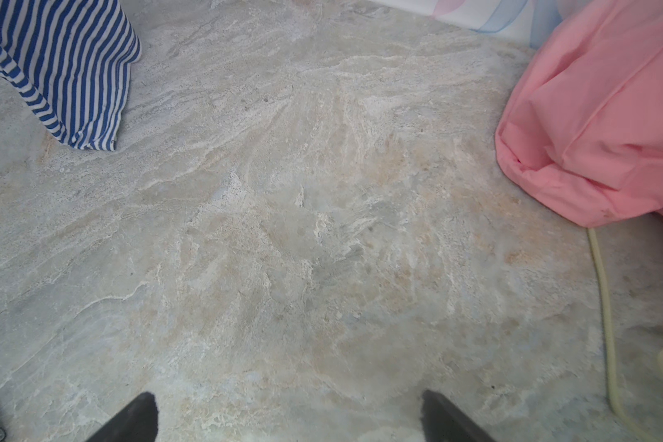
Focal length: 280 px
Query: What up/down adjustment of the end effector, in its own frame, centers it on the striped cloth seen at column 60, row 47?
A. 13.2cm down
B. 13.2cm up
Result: B. 13.2cm up
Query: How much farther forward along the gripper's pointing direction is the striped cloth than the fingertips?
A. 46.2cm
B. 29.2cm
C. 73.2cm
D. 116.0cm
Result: B. 29.2cm
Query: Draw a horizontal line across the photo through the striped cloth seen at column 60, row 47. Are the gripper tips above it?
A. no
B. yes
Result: A. no
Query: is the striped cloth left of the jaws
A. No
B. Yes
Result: B. Yes
